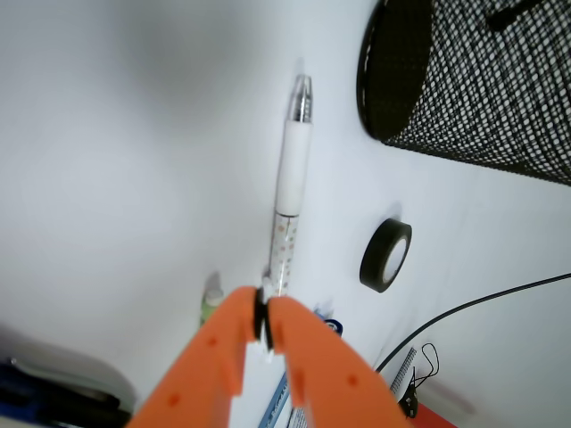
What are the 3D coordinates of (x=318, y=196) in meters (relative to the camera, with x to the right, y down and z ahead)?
(0.012, -0.012, 0.156)

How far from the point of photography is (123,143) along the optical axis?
7.6 cm

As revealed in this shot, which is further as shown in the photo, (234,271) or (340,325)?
(340,325)

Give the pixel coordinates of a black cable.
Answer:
(472,303)

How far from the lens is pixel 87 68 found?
66mm

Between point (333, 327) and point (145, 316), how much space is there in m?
0.143

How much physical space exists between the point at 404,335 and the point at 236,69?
54.0cm

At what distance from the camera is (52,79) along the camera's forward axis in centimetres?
6.2

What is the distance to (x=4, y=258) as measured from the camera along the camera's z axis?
0.065m

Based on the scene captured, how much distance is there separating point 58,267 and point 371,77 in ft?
0.460

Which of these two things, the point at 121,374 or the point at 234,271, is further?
the point at 234,271

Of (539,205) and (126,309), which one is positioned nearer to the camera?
(126,309)

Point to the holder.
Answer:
(482, 80)

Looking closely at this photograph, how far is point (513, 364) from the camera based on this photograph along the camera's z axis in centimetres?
67.2

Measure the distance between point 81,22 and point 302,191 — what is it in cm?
8.6

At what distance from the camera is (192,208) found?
9.9 centimetres

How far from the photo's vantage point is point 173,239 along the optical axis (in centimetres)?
9.7

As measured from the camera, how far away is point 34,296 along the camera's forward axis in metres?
0.072

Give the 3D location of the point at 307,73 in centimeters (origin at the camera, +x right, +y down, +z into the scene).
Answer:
(0.5, -5.7, 11.9)
